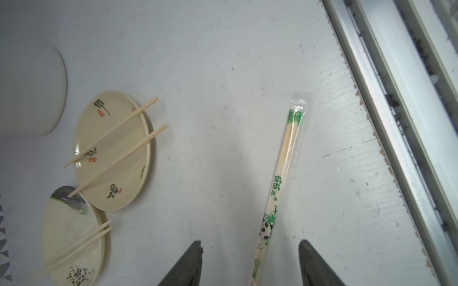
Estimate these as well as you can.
For the fingertips to be even with the pale chopstick seen at (77, 157), the arm must advance 15cm.
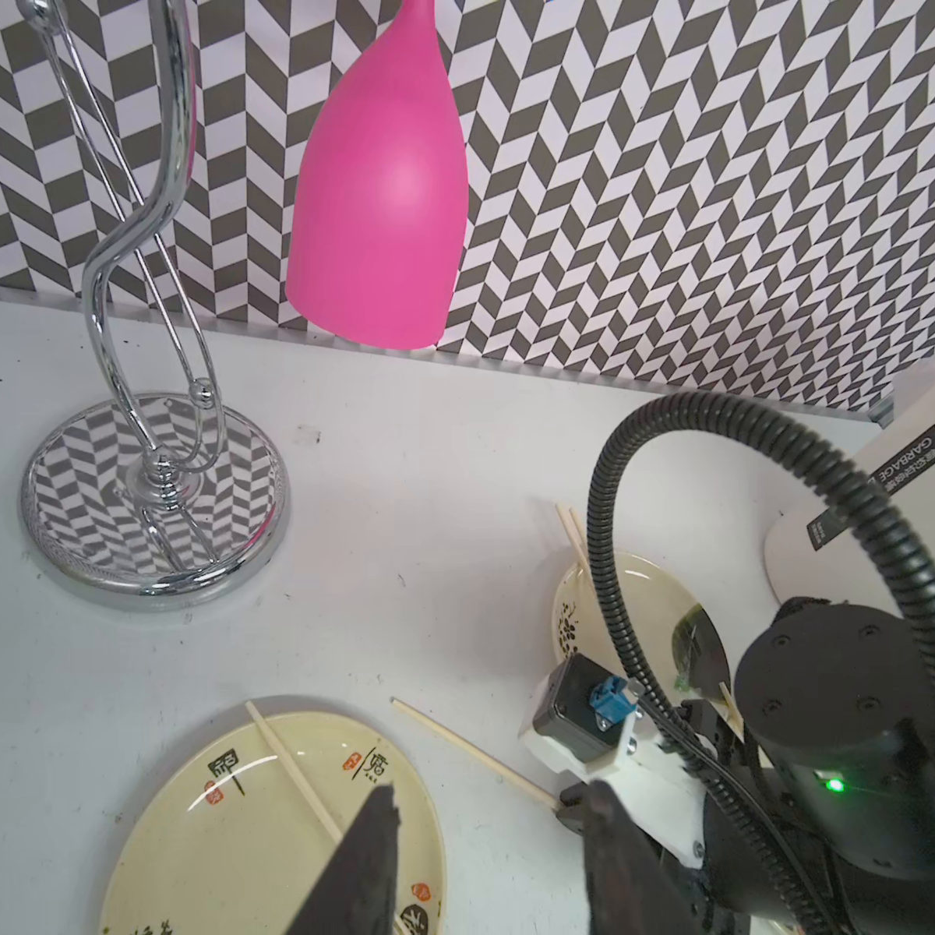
For the fingertips to be even with the pale chopstick seen at (536, 793), the arm must advance 15cm.
